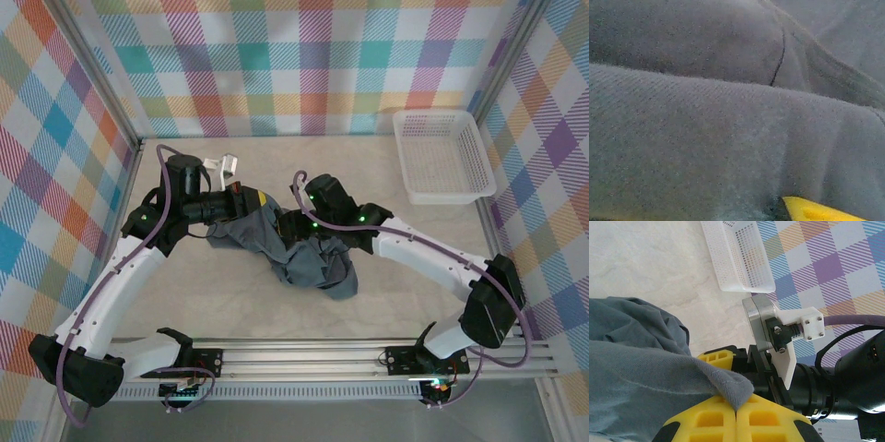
| Cam-frame TCP up/down to face the shirt near <672, 129> | Up |
| L/R of the shirt near <672, 129> w.r.t. gripper | Left |
